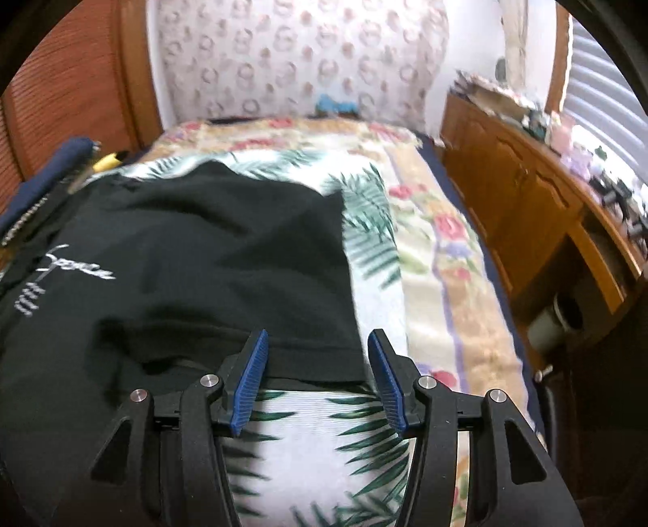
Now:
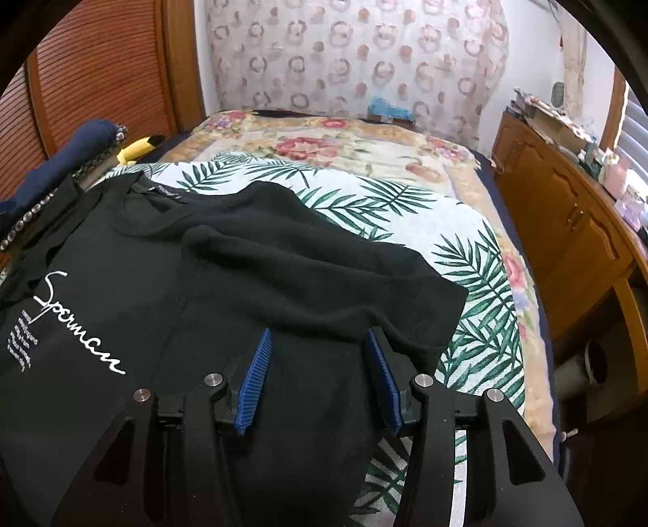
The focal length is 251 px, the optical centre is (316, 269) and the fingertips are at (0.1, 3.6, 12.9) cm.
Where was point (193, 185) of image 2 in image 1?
[158, 174]
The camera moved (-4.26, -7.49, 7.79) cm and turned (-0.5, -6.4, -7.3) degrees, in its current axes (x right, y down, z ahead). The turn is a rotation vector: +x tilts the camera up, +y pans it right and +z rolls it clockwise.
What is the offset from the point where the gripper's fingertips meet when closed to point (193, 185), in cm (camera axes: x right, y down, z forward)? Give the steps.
Match in image 1: (158, 174)
Lens distortion: too large to triangulate
Depth ≈ 23.2 cm
Right of the camera ≈ -13.0 cm
Down from the camera ≈ -8.8 cm
From the fingertips = (right, down, depth) − fingertips = (-13.0, -8.8, 23.2) − (0.1, 3.6, 12.9) = (-13.1, -12.4, 10.3) cm
Would the fingertips close on that exact spot? no
